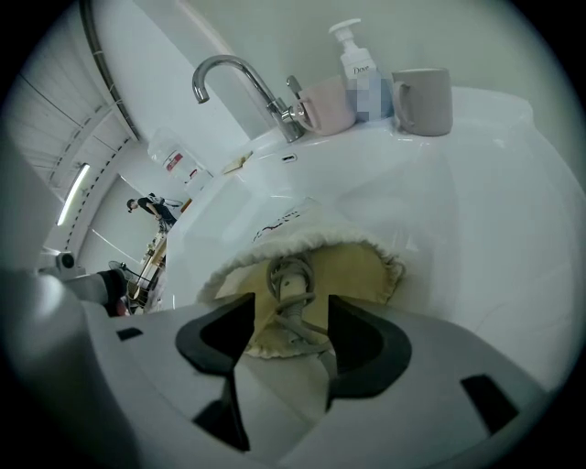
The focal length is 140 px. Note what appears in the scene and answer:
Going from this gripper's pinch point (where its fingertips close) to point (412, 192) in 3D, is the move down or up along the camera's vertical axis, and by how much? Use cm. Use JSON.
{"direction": "up", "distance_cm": 11.3}

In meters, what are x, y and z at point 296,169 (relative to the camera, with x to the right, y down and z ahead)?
(0.008, -0.153, 0.333)

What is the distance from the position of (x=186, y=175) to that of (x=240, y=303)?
1.523 metres

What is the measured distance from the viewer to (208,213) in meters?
0.465

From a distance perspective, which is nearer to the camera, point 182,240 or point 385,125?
point 385,125

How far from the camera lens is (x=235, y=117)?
1.366ft

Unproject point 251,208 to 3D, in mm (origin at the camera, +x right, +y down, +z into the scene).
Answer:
(-159, -83, 508)

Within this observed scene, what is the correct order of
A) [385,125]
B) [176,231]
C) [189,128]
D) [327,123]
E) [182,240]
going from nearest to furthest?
[385,125] → [327,123] → [182,240] → [176,231] → [189,128]

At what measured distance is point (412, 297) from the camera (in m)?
0.129

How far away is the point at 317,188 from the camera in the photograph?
1.083 ft

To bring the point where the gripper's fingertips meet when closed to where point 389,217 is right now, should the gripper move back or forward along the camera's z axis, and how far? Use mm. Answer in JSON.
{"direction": "forward", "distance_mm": 101}

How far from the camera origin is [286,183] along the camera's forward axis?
0.392 m

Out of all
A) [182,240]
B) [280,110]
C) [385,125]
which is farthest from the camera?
[182,240]

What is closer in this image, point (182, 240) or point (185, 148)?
point (182, 240)

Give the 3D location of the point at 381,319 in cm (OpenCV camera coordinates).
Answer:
(4.2, 4.2, 5.2)

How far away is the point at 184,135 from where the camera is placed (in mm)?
730

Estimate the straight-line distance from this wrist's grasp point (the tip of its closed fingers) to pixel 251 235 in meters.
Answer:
0.337

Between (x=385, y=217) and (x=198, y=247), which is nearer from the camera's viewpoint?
(x=385, y=217)

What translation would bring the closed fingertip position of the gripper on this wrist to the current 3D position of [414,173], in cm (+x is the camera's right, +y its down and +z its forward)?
(19.4, -14.1, 5.7)

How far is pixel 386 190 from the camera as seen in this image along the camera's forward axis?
0.216 meters

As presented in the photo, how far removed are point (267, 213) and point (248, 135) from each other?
343 mm

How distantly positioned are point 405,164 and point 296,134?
25.5 centimetres

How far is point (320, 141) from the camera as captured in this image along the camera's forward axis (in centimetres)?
24.3

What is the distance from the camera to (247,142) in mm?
499

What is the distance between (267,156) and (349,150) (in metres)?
0.235

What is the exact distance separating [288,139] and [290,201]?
0.176 m

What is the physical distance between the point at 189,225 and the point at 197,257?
13.9 centimetres
